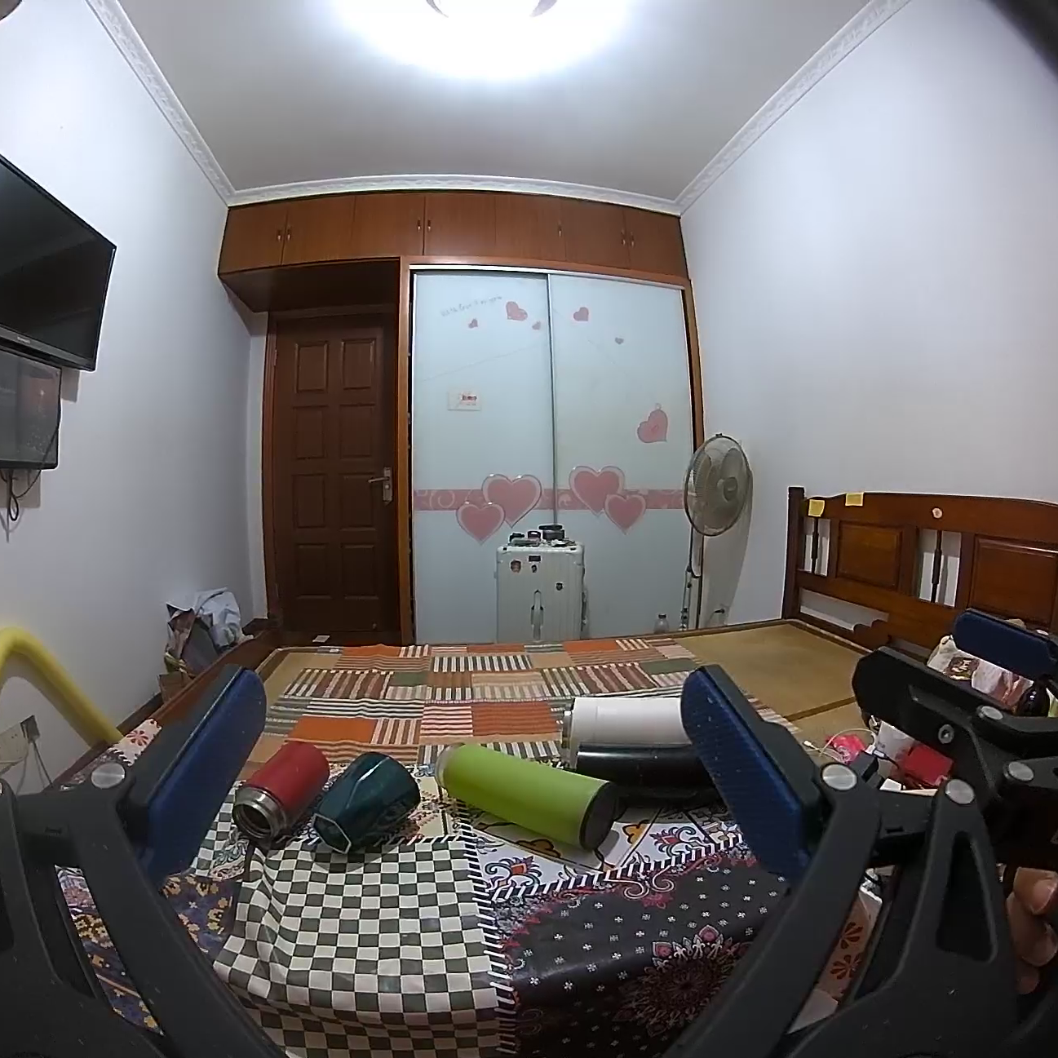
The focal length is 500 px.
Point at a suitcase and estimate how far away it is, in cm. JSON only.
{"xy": [540, 592], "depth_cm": 204.2}
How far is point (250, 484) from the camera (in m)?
2.88
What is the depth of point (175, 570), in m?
1.92
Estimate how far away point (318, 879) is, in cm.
32.0
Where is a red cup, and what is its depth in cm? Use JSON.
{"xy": [283, 788], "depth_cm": 38.8}
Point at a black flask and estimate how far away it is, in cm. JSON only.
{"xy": [642, 768], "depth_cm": 41.2}
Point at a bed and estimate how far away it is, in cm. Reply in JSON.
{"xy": [515, 678], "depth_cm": 130.2}
